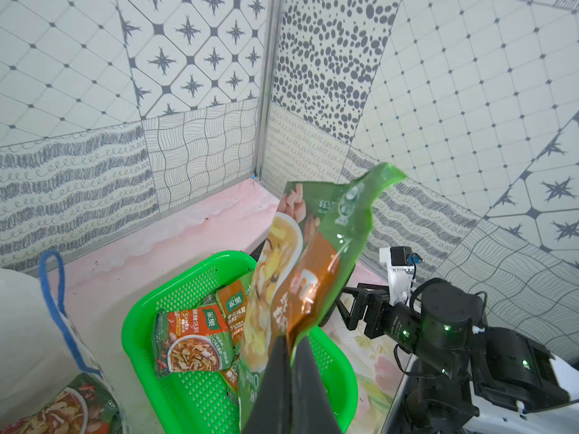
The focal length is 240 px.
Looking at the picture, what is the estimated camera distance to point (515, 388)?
0.959ft

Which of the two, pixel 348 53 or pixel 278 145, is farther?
pixel 278 145

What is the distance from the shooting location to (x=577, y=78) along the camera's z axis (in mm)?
379

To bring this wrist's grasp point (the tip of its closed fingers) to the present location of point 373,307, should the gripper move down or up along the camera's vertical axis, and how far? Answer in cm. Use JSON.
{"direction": "down", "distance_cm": 8.9}

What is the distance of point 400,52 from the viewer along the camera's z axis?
520 millimetres

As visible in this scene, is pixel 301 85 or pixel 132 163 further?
pixel 301 85

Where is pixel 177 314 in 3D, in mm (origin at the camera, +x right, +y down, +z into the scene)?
(-218, 178, 480)

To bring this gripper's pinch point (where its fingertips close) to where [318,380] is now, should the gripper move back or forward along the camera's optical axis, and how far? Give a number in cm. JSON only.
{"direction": "back", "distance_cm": 2.4}

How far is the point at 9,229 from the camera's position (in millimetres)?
484

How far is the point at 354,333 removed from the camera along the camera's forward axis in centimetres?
58.2

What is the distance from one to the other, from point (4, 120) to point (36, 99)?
0.183 feet

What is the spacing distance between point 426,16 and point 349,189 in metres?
0.576

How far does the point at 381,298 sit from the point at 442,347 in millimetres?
100

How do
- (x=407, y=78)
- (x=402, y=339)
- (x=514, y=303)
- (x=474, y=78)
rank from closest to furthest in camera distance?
(x=402, y=339), (x=474, y=78), (x=407, y=78), (x=514, y=303)

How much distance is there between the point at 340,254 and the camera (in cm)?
8.4

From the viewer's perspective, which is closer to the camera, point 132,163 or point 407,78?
point 407,78

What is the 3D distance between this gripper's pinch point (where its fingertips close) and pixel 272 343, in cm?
0.8

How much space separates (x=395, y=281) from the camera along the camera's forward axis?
1.334 ft

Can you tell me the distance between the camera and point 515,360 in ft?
0.983

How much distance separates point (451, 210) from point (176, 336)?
2.139 feet

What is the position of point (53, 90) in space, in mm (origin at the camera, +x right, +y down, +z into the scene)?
(-418, -210, 425)

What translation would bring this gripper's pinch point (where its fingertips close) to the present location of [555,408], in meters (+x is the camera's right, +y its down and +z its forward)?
(0.303, 0.156, 0.185)

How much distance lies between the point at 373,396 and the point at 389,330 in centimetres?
20.0

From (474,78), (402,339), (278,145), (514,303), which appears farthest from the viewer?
(278,145)

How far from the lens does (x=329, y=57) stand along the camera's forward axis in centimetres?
62.6

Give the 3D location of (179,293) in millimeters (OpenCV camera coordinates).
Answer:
(-222, 143, 494)

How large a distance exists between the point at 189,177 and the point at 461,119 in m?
0.720
